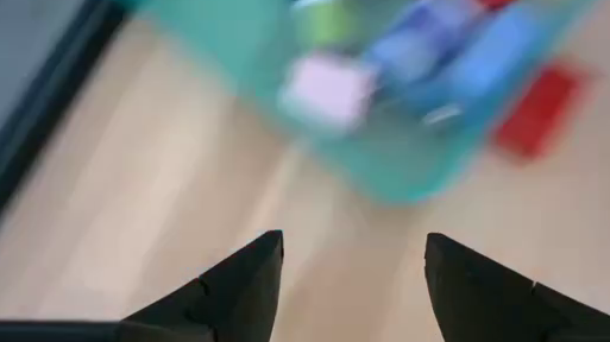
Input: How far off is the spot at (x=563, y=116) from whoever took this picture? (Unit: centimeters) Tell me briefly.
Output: Relative to the camera, the spot at (x=563, y=116) sits at a depth of 23.6 centimeters.
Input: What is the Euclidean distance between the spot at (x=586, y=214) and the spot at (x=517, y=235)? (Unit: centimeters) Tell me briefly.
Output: The distance separating the spot at (x=586, y=214) and the spot at (x=517, y=235) is roughly 4.4 centimeters.
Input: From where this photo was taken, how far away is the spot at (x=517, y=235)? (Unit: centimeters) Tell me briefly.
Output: Seen from the camera, the spot at (x=517, y=235) lies at a depth of 22.2 centimeters.
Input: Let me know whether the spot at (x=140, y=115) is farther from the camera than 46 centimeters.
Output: no
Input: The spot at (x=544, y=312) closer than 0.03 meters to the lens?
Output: no
